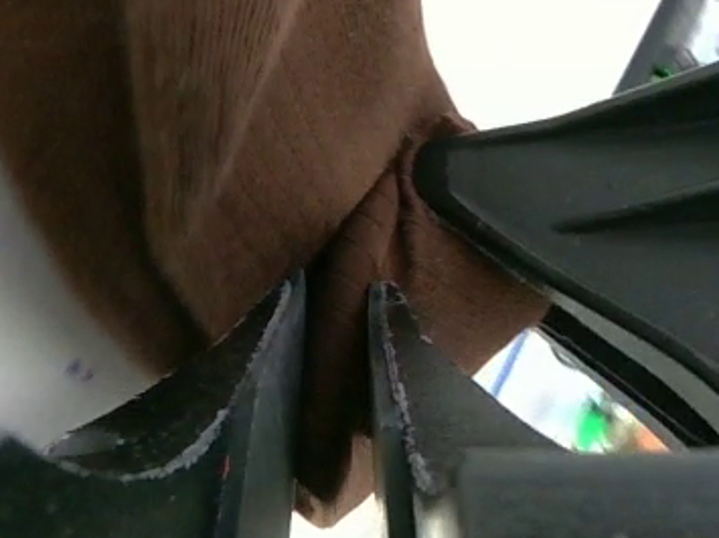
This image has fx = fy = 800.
Out of the point at (33, 284) and the point at (357, 3), which is closer in?
a. the point at (33, 284)
b. the point at (357, 3)
-> a
The point at (161, 31) closer than the point at (308, 324)?
a. No
b. Yes
-> b
Which has the larger distance to the camera, the point at (132, 199) or the point at (337, 235)?
a. the point at (132, 199)
b. the point at (337, 235)
-> b
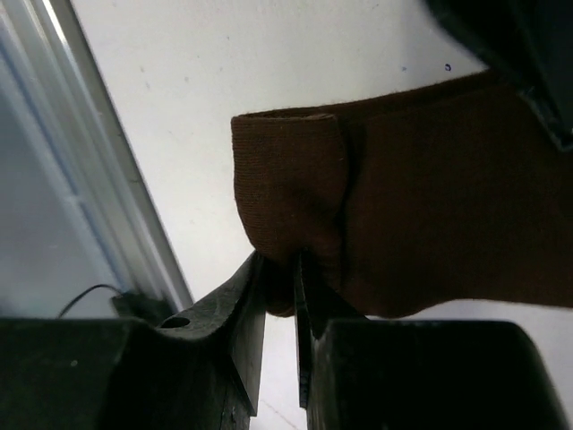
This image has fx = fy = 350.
Out of the point at (365, 253) and the point at (129, 245), which is closer in?
a. the point at (129, 245)
b. the point at (365, 253)
-> b
The point at (211, 258) closer than the point at (341, 226)?
a. No
b. Yes
-> a
Which has the larger distance to the camera, the point at (432, 160) or the point at (37, 50)?
a. the point at (37, 50)
b. the point at (432, 160)
-> a
